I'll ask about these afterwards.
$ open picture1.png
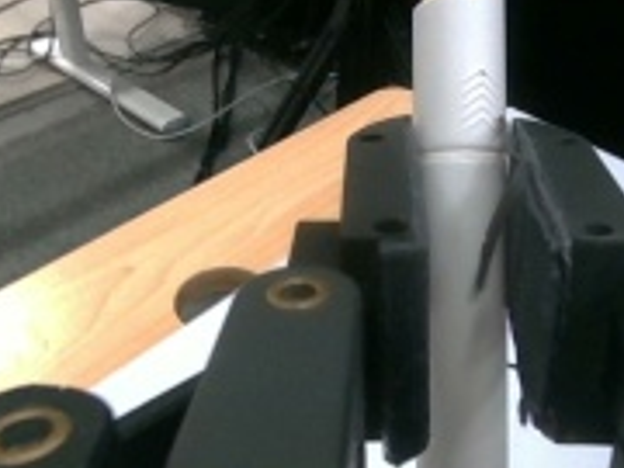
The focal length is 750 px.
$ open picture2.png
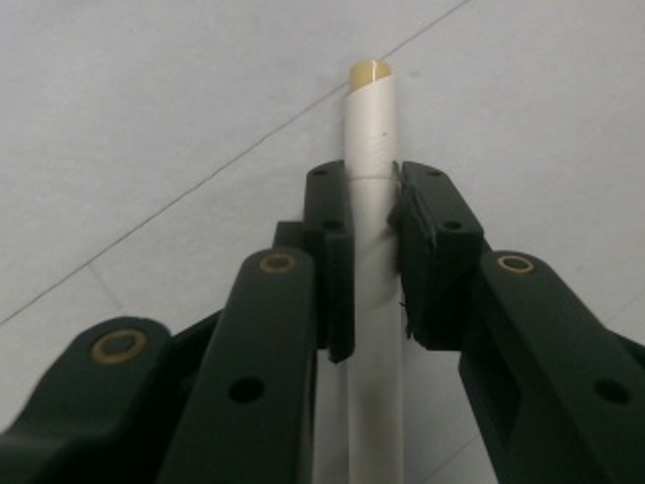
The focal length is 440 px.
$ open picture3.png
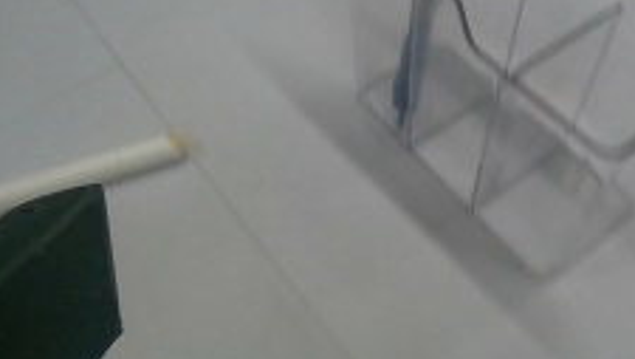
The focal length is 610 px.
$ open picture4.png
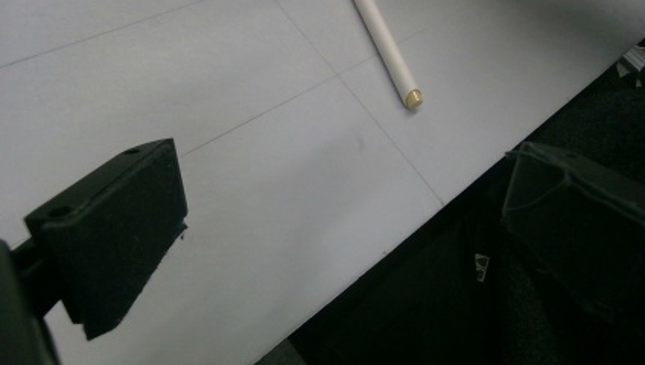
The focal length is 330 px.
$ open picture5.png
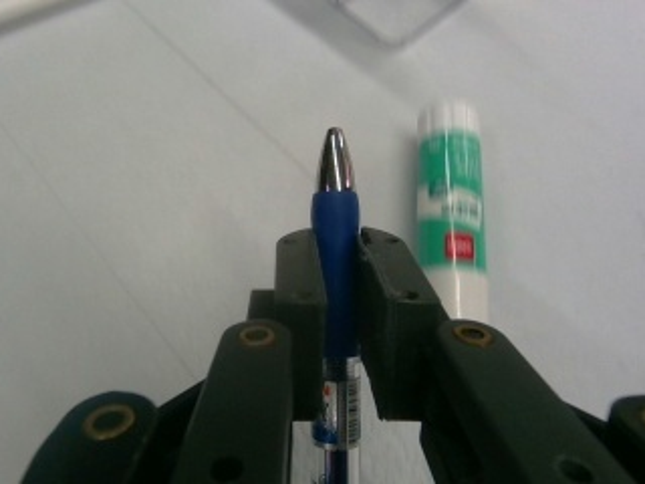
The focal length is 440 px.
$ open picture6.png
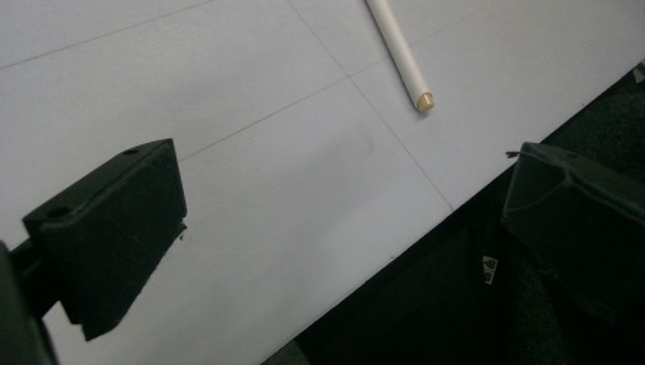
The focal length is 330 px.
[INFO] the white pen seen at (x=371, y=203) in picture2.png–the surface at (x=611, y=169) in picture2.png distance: 7 centimeters
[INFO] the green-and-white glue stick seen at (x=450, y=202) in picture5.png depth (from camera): 16 centimeters
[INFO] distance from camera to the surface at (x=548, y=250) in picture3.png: 22 centimeters
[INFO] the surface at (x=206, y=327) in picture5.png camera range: 17 centimeters
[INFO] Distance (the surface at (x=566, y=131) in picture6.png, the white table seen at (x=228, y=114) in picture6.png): 24 centimeters
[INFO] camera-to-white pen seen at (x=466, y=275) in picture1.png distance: 9 centimeters
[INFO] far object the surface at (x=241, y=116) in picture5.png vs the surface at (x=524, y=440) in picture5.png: the surface at (x=241, y=116) in picture5.png
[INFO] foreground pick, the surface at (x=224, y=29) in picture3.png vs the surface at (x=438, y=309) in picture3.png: the surface at (x=438, y=309) in picture3.png
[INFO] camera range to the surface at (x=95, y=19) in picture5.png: 23 centimeters
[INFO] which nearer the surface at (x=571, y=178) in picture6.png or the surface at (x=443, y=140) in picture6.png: the surface at (x=571, y=178) in picture6.png
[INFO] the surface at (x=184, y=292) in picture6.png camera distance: 15 centimeters
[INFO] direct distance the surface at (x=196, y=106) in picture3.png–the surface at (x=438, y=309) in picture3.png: 15 centimeters
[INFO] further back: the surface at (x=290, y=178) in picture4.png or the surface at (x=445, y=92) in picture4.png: the surface at (x=445, y=92) in picture4.png
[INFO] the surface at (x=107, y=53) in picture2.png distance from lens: 11 centimeters
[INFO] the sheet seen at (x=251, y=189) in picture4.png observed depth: 18 centimeters
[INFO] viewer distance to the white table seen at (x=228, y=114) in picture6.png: 19 centimeters
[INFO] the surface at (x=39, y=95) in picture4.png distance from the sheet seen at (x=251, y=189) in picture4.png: 12 centimeters
